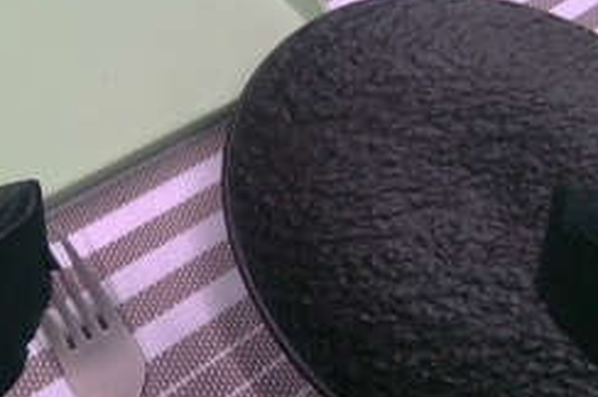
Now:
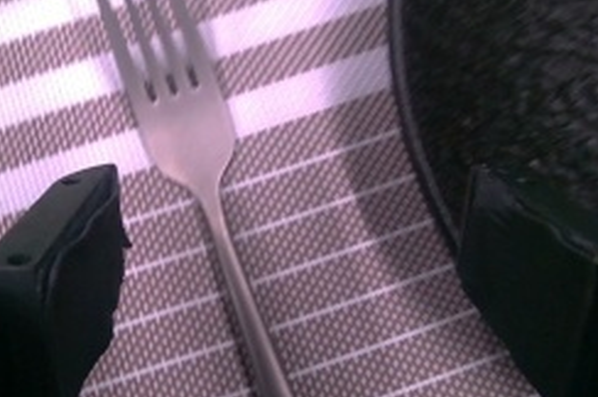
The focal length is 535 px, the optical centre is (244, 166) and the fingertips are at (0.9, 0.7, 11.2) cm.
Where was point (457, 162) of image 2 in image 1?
[305, 331]
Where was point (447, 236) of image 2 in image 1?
[320, 392]
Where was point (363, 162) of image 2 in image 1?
[249, 353]
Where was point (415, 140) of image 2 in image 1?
[272, 323]
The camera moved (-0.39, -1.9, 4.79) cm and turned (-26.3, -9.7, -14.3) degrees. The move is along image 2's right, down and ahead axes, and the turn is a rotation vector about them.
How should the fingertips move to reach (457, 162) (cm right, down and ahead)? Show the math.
Match in image 1: (305, 331)
Lens distortion: small
Corrected for the turn = (305, 331) rotated by (26.3, 9.7, 14.3) degrees = (384, 104)
Parallax in x = 384 - 457 = -73 px
Pixels from centre = 384 - 244 = 140 px
Depth = (focal length × move right - pixels from centre × move ahead) / parallax = (535 × (-0.39) - 140 × 4.79) / (-73) = (-208.65 - 670.6) / (-73) = -879.25 / (-73) = 12.0 cm
Right of the camera = (x - centre x) × depth / focal length = (457 - 244) × 12.0 / 535 = 4.8 cm
Down from the camera = (y - centre y) × depth / focal length = (162 - 166) × 12.0 / 535 = -0.1 cm
Offset = (right, down, depth) - fingertips = (4.8, -0.1, 12.0) - (0.9, 0.7, 11.2) = (3.9, -0.8, 0.8) cm
Between the fingers? maybe
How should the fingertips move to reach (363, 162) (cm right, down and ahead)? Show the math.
Match in image 1: (249, 353)
Lens distortion: small
Corrected for the turn = (249, 353) rotated by (26.3, 9.7, 14.3) degrees = (324, 109)
Parallax in y = 109 - 162 = -53 px
Pixels from centre = 109 - 166 = -57 px
Depth = (focal length × move down - pixels from centre × move ahead) / parallax = (535 × (-1.9) - (-57) × 4.79) / (-53) = (-1016.5 - (-273.03)) / (-53) = -743.47 / (-53) = 14.0 cm
Right of the camera = (x - centre x) × depth / focal length = (363 - 244) × 14.0 / 535 = 3.1 cm
Down from the camera = (y - centre y) × depth / focal length = (162 - 166) × 14.0 / 535 = -0.1 cm
Offset = (right, down, depth) - fingertips = (3.1, -0.1, 14.0) - (0.9, 0.7, 11.2) = (2.2, -0.8, 2.8) cm
Between the fingers? no
